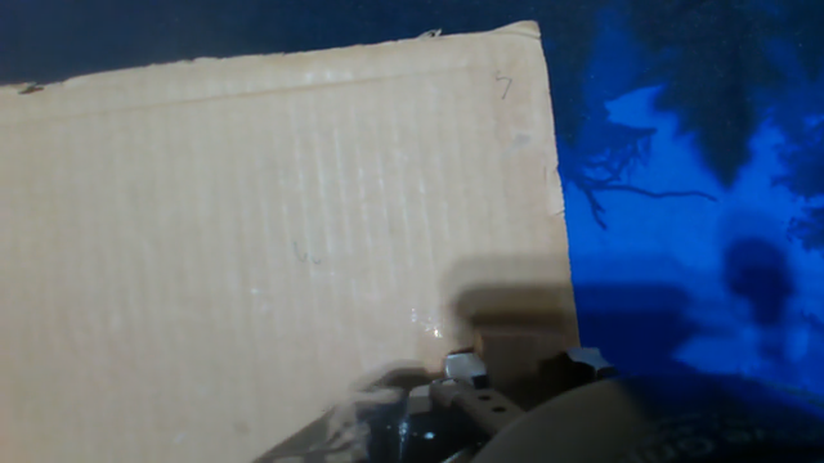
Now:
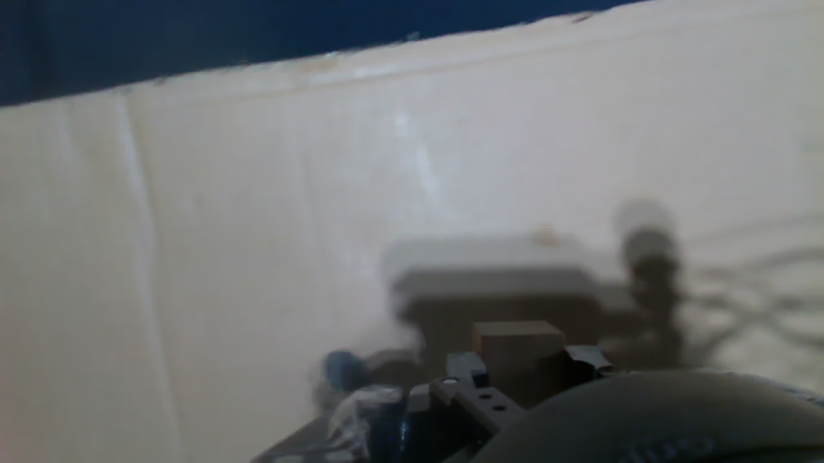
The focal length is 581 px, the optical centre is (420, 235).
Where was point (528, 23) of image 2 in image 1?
out of view
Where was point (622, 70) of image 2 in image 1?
[74, 156]
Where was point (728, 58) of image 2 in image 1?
[206, 146]
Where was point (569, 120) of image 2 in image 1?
[7, 215]
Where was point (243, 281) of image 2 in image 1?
out of view
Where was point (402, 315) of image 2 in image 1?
out of view
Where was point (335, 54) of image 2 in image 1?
out of view
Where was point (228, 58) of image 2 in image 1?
out of view
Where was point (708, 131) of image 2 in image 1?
[180, 235]
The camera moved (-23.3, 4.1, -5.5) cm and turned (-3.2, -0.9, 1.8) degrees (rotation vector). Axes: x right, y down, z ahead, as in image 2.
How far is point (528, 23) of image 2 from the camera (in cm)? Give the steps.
Match in image 1: out of view, so can't triangulate
Depth ≈ 28.5 cm
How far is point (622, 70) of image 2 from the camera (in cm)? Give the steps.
Match in image 1: (74, 156)
Lens distortion: small
Without the rotation = (74, 156) rotated by (3.2, 0.9, -1.8) degrees = (81, 134)
Parallax in x = 81 - 622 = -541 px
Pixels from centre = 81 - 420 = -339 px
Depth = (focal length × move right - pixels from centre × move ahead) / parallax = (581 × (-23.3) - (-339) × (-5.5)) / (-541) = (-13537.3 - 1864.5) / (-541) = -15401.8 / (-541) = 28.5 cm
